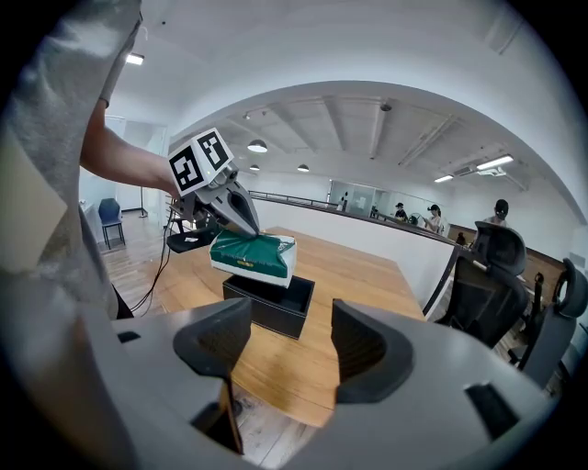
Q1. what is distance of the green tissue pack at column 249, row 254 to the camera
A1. 8.9in

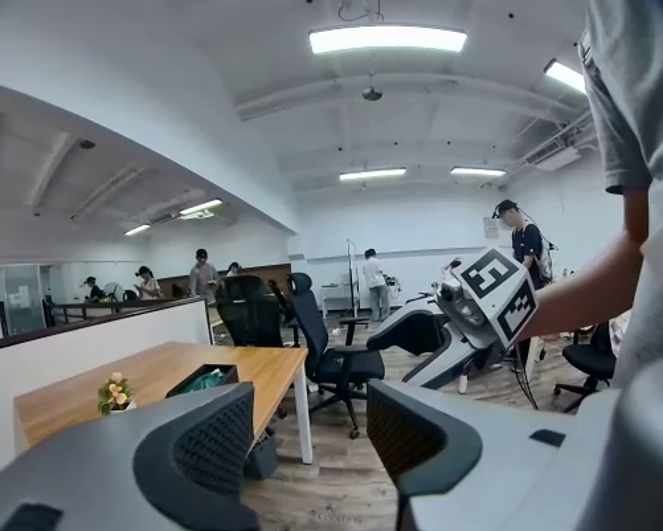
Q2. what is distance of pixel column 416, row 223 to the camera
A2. 186.9in

